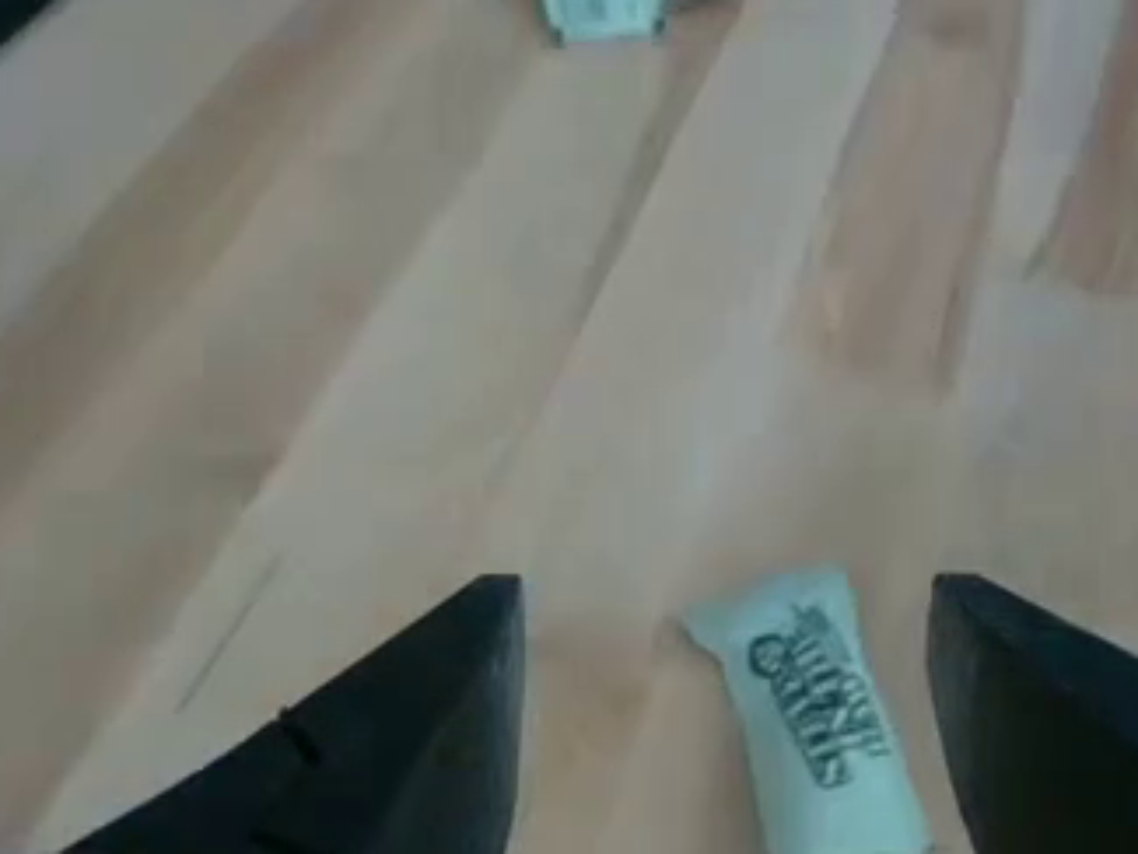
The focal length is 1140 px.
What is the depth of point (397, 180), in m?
0.293
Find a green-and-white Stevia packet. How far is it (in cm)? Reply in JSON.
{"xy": [842, 813], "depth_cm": 19.3}
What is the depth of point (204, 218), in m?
0.280
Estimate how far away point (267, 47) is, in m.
0.324
